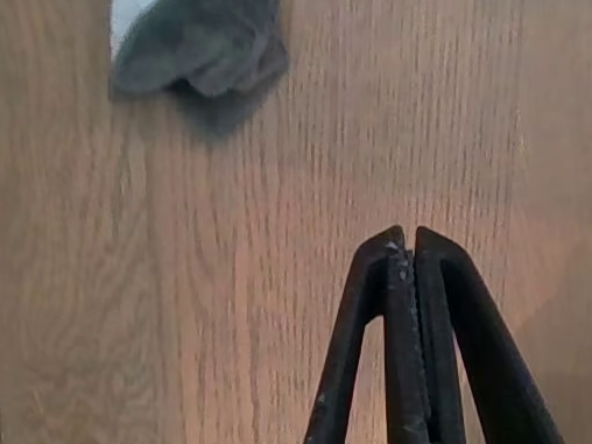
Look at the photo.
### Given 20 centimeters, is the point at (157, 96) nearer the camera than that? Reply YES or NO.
NO.

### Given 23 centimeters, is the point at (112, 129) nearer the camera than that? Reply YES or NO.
NO.

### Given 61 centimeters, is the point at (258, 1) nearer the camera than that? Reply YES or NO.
YES.

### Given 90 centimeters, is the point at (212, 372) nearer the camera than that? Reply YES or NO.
YES.

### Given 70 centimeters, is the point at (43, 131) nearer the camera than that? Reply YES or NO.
YES.

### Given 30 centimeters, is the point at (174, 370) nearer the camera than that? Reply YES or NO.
NO.

